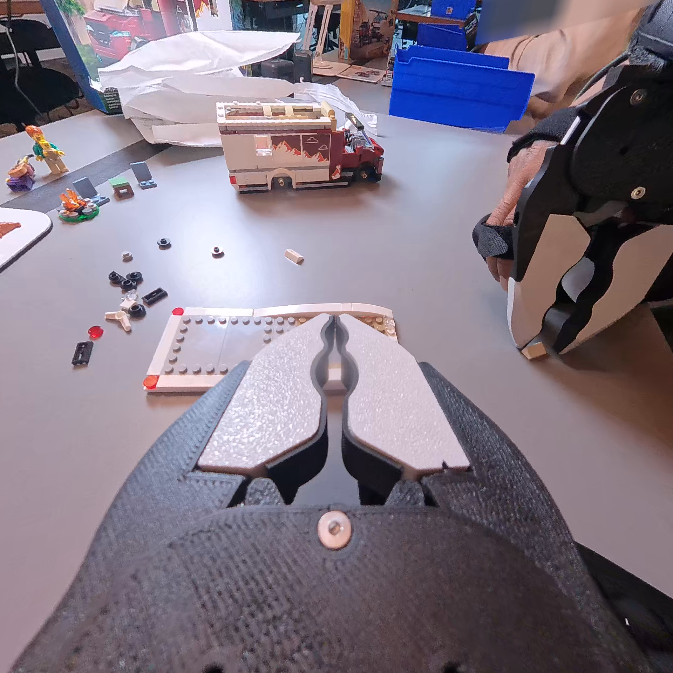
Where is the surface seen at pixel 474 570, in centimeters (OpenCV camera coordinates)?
(2.2, 3.7, 4.5)

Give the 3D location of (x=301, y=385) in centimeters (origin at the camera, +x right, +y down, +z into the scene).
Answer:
(-1.1, 1.5, 8.6)

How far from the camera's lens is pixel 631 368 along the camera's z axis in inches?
8.16

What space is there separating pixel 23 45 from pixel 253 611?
7.864 ft

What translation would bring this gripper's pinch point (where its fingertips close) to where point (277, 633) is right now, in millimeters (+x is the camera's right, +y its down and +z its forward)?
(-8, 50, -105)

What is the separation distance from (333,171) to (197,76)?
219 mm

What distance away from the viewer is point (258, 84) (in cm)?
39.7

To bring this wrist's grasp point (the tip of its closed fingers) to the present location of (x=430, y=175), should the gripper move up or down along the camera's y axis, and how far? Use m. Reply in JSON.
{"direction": "up", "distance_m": 0.213}

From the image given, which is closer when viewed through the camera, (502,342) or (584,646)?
(584,646)

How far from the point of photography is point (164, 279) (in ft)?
0.755

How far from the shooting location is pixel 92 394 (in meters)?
0.167

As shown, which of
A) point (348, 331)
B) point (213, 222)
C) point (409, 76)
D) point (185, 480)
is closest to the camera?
point (185, 480)

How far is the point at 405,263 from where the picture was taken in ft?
0.875

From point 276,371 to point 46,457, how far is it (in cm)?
14.9

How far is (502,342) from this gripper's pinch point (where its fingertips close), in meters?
0.145

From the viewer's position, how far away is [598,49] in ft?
1.914

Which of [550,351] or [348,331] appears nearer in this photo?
[348,331]

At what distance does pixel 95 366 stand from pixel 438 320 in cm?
23.9

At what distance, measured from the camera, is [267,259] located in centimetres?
25.5

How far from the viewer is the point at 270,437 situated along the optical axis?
0.230 ft

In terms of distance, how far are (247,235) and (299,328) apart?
0.202 m

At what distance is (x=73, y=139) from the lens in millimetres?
379

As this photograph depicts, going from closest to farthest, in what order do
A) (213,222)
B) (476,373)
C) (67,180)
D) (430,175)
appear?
(476,373), (213,222), (67,180), (430,175)

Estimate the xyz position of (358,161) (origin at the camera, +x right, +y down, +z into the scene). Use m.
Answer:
(0.026, -0.209, 0.336)

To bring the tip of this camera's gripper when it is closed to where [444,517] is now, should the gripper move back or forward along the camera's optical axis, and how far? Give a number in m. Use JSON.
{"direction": "back", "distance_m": 0.093}

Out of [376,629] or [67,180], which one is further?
[67,180]

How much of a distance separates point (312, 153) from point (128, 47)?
370mm
